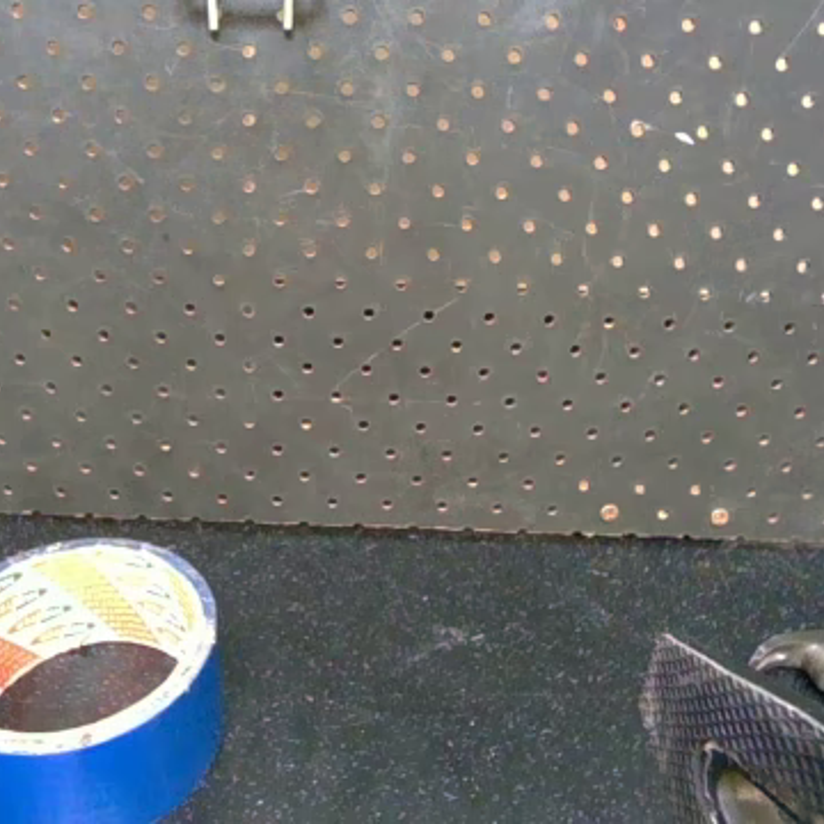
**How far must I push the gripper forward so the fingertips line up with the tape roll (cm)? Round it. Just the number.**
14

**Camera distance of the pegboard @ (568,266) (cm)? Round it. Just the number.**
32

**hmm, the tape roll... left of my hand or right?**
left

